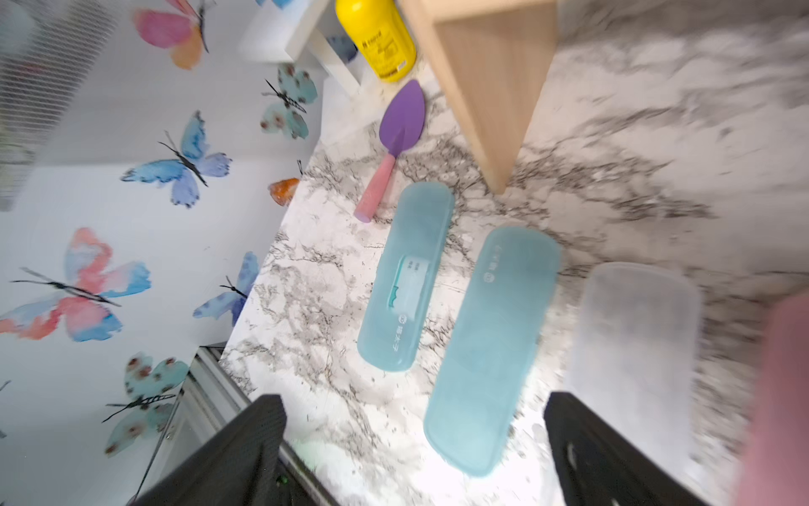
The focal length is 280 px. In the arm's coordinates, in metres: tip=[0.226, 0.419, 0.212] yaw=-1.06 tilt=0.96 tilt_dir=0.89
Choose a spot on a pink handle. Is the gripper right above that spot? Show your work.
Pink handle: pixel (366, 208)
Where the gripper would land: (512, 391)
Error right in the picture: about -0.154 m
Error up in the picture: about 0.206 m
Picture right, in the arm's axes = (cos(yaw), sin(yaw)) = (cos(-1.06), sin(-1.06)) = (0.489, -0.872)
Picture up, in the arm's axes = (-sin(yaw), cos(yaw)) = (0.872, 0.489)
Move = error right * picture right + error up * picture up = -0.154 * (0.489, -0.872) + 0.206 * (0.872, 0.489) = (0.104, 0.235) m
Target = tip + move = (0.226, 0.419) + (0.104, 0.235) = (0.330, 0.654) m
Length of the move = sqrt(0.104^2 + 0.235^2) = 0.257 m
Lined up (within 0.02 m)? 0.257 >= 0.02, so no
